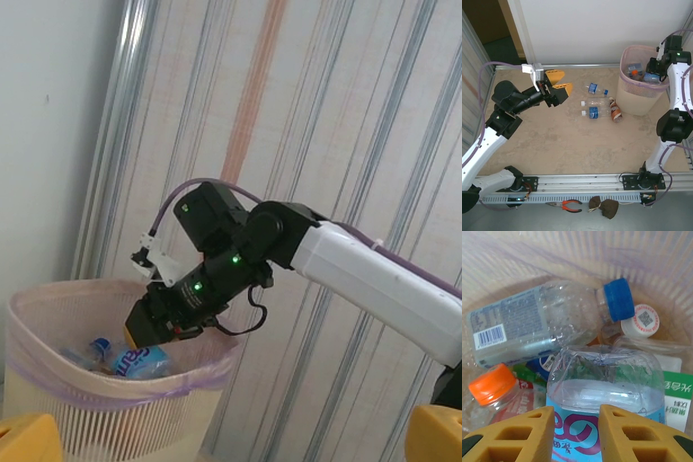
Question: Vertical misalignment, gripper frame, to the bin at pixel (94, 451): how much and which way?
[A] 28.8 cm down
[B] 28.8 cm up
Answer: A

Question: Would the bin at pixel (94, 451) remain out ahead of the end effector after it moves 19 cm forward?
[A] Yes
[B] No
Answer: A

Question: hmm, the bin at pixel (94, 451)... left of my hand or right?
[A] right
[B] left
Answer: B

